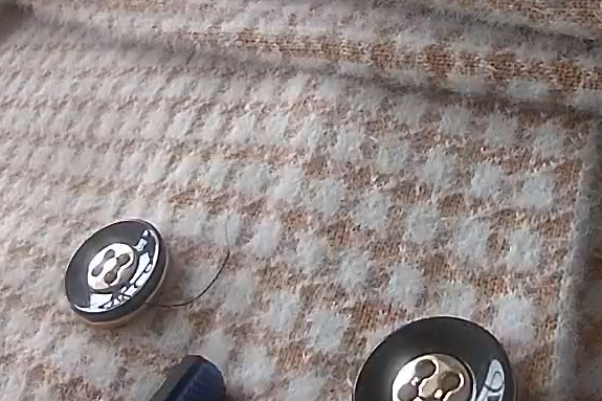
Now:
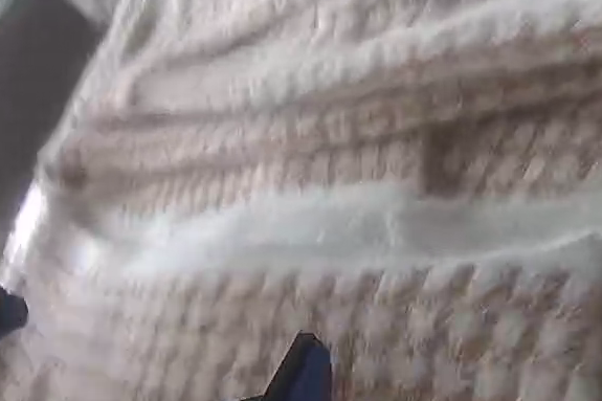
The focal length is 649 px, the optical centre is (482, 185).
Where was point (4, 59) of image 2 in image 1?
out of view
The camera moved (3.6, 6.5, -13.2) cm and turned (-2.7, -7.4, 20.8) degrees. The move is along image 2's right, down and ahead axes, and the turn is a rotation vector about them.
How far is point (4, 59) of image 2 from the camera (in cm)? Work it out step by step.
In image 1: out of view, so can't triangulate
Estimated depth: about 115.3 cm
